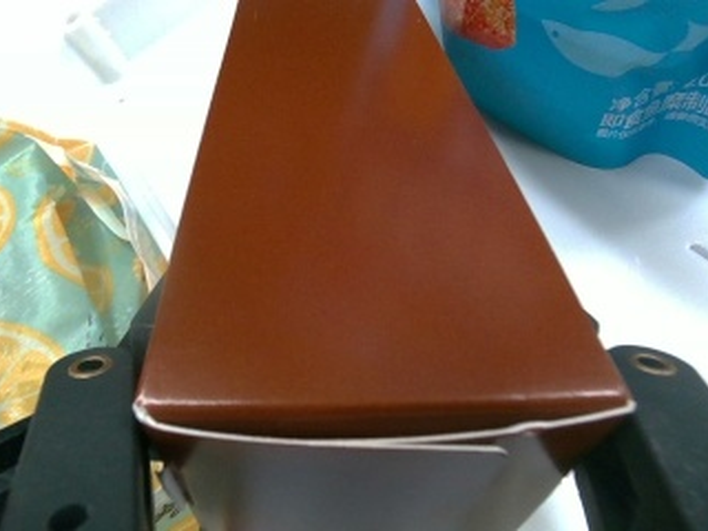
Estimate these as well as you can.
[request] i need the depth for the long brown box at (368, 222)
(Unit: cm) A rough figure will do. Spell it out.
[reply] Eight centimetres.
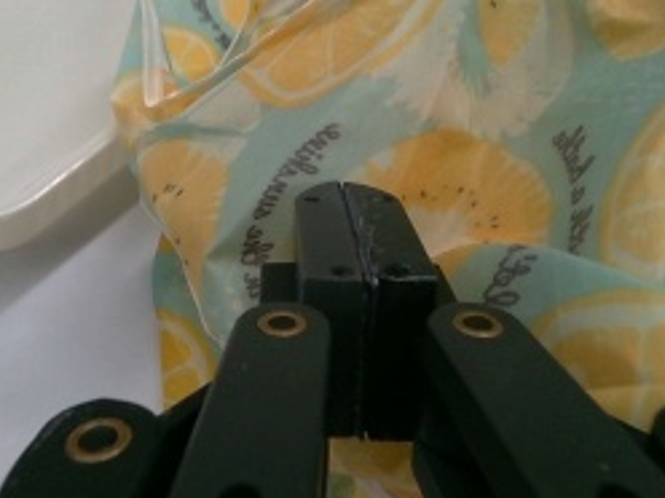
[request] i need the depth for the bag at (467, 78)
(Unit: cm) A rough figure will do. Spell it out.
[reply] Twelve centimetres.
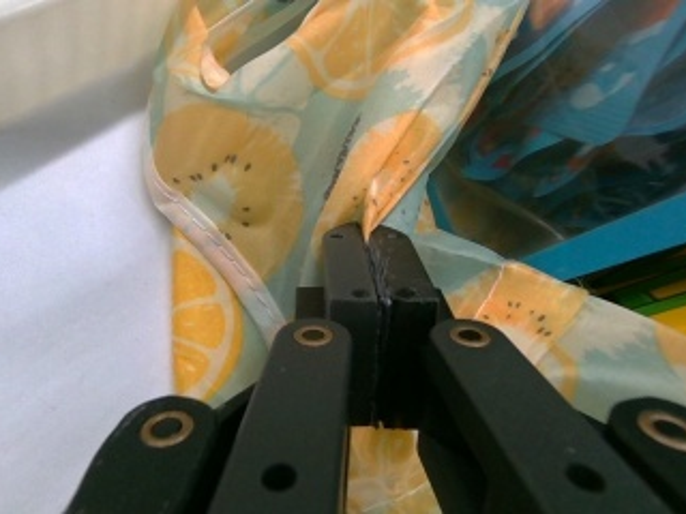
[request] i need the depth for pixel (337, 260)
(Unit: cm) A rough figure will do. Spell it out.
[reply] Nine centimetres.
